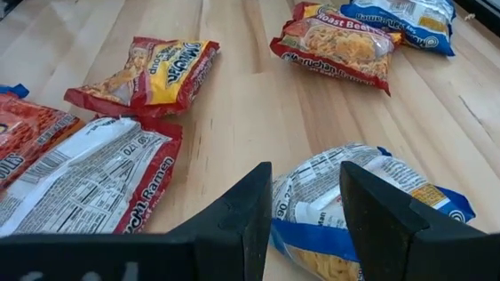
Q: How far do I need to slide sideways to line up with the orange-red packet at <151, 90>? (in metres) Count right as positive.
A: -0.135
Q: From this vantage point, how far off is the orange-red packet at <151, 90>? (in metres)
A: 0.274
